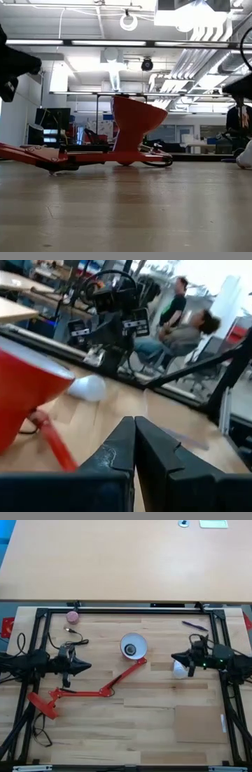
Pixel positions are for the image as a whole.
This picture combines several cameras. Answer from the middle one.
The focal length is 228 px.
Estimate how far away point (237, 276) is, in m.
4.119
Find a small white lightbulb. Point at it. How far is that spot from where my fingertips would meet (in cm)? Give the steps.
Where the fingertips would meet: at (136, 428), depth: about 11.0 cm
Small white lightbulb: at (88, 387), depth: about 51.5 cm
Forward = object depth - fingertip depth = 51.5 - 11.0 = 40.5 cm
Right of the fingertips: about -7.1 cm
Down from the fingertips: about -2.0 cm
Total distance = sqrt(forward^2 + right^2 + down^2) = sqrt(40.5^2 + (-7.1)^2 + (-2.0)^2) = 41.2 cm
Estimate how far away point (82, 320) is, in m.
0.520
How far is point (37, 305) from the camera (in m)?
2.266
